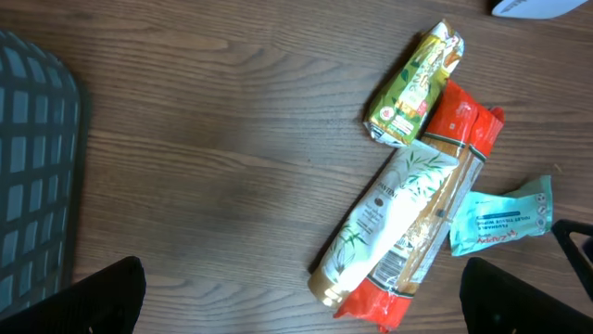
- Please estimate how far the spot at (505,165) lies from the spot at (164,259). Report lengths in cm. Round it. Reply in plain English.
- The spot at (505,165) and the spot at (164,259) sit about 44 centimeters from each other.
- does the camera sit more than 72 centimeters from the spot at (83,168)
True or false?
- False.
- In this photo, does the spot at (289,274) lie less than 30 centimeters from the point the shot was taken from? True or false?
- False.
